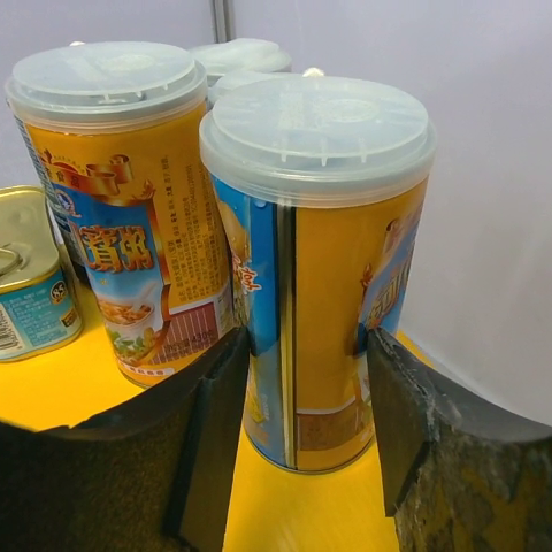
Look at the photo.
TCP to the rectangular gold-lidded tin at (4, 284) along tool axis - 5 cm.
the rectangular gold-lidded tin at (4, 284) side relative to gripper (left/right) - Left.
